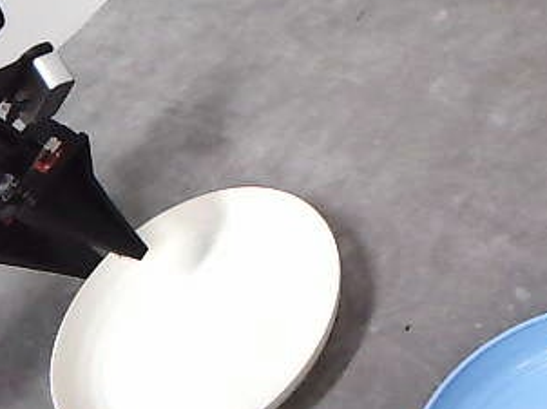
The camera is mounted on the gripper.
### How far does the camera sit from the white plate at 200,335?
51.9 centimeters

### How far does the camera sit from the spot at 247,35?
73.0 centimeters

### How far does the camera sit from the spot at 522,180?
49.0 centimeters

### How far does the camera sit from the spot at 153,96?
73.4 centimeters

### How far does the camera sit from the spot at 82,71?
81.7 centimeters

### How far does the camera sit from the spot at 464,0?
62.7 centimeters

